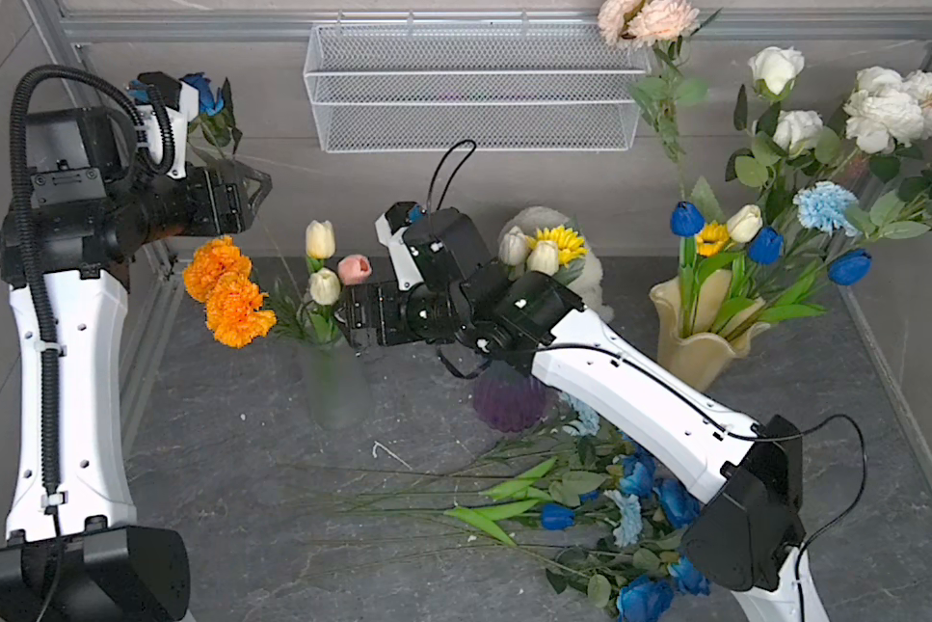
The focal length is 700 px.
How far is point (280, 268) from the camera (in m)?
0.858
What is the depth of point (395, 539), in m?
0.910
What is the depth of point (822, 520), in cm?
92.5
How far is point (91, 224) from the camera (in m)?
0.498
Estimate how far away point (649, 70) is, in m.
0.861
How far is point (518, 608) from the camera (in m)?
0.852
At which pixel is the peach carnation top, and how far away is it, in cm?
(627, 15), 82.3 cm
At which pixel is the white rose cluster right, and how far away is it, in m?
(887, 108), 0.730 m
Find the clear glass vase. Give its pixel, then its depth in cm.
(340, 387), 104.4 cm
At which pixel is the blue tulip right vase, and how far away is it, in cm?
(852, 268), 75.5 cm
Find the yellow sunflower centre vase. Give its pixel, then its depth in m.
(571, 244), 0.857 m
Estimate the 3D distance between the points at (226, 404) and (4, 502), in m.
0.610
